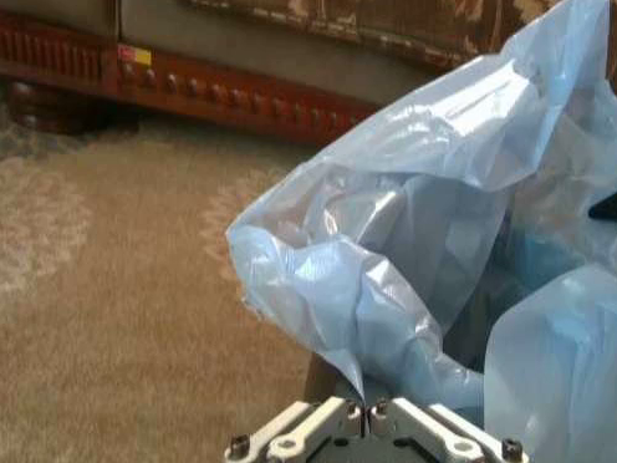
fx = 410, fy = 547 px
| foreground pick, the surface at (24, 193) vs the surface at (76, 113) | surface at (24, 193) |
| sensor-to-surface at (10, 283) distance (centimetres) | 54.7 |
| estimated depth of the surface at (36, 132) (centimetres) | 83.1 |
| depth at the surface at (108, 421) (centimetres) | 44.3 |
